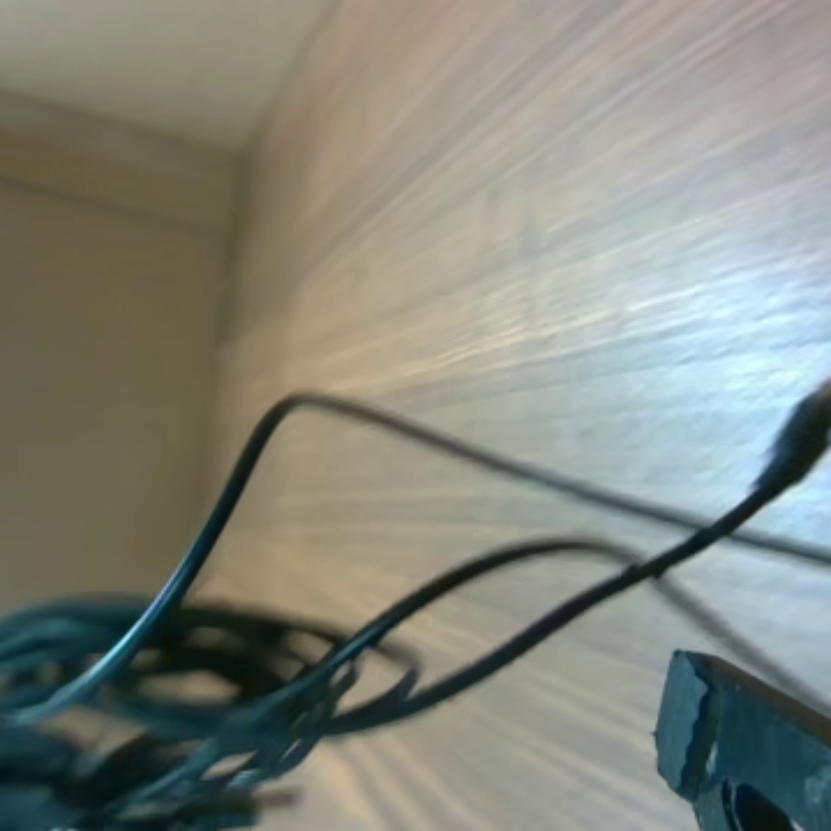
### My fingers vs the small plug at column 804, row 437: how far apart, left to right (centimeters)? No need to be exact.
15 centimeters to the right to line up with the small plug at column 804, row 437.

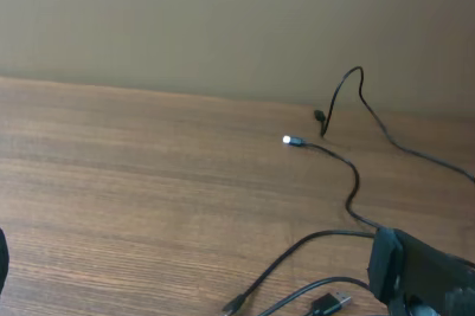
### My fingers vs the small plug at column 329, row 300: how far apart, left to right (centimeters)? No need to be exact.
10 centimeters to the right to line up with the small plug at column 329, row 300.

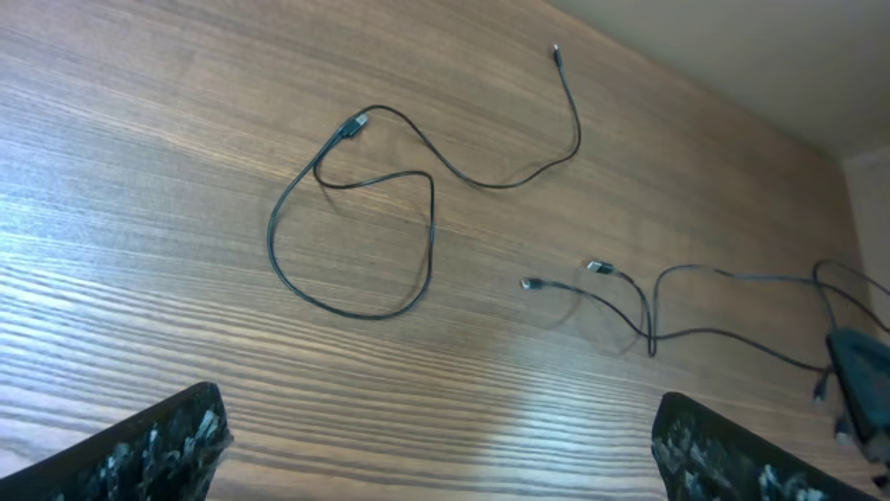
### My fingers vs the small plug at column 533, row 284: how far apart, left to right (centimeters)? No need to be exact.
10 centimeters to the right to line up with the small plug at column 533, row 284.

